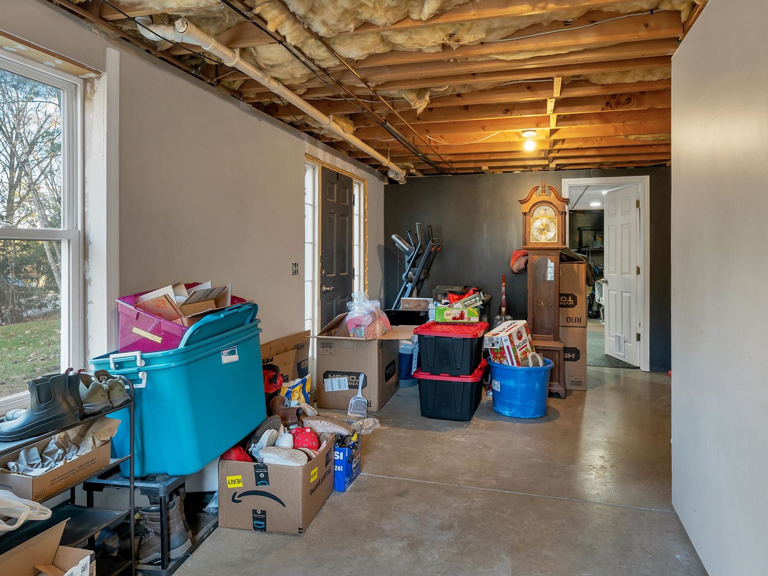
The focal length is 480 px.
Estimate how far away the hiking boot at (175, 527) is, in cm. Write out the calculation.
Edges: (172, 494), (172, 560)
Actual size ≈ 26.7 cm
Size in the image = 560 − 494 = 66 px
Distance from the camera = focal length × actual size ÷ size in the image = 480 × 26.7 ÷ 66 = 194.2 cm
